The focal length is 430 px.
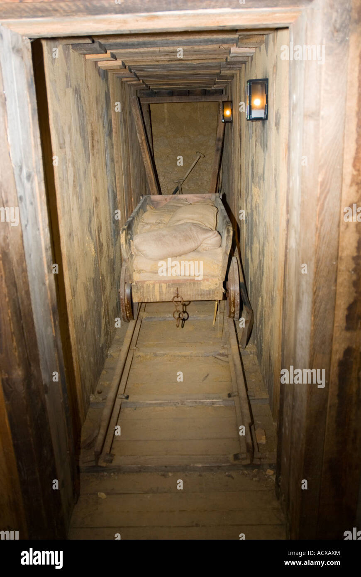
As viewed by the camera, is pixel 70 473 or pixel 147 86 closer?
pixel 70 473

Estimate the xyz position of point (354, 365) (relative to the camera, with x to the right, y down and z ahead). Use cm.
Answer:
(99, 44, 247)

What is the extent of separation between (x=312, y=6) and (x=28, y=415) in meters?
2.65

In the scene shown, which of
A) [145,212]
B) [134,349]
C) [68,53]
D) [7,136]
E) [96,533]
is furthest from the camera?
[145,212]

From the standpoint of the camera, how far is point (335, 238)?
2.28 m

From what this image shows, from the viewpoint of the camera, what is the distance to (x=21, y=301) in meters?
2.45

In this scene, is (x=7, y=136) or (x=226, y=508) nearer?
(x=7, y=136)

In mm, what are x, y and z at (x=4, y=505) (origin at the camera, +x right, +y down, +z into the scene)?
(-1103, 1363, 2721)

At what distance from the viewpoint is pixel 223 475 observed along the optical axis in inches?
141

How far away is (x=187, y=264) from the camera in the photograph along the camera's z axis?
464cm

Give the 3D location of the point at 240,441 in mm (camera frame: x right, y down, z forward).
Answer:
(527, 1341, 3812)

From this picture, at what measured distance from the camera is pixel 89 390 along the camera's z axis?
447 cm

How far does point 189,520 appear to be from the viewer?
10.5 feet

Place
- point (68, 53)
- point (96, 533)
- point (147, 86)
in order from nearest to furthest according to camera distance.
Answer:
point (96, 533) < point (68, 53) < point (147, 86)

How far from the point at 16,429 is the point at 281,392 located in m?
1.75

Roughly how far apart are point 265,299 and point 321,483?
2.13 m

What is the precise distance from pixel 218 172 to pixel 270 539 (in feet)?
28.0

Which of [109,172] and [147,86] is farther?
[147,86]

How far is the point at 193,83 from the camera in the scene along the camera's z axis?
25.9 ft

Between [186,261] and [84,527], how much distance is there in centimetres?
263

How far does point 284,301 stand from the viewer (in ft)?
9.36

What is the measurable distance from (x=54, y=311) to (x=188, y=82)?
6302mm

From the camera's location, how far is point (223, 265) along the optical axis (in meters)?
4.63
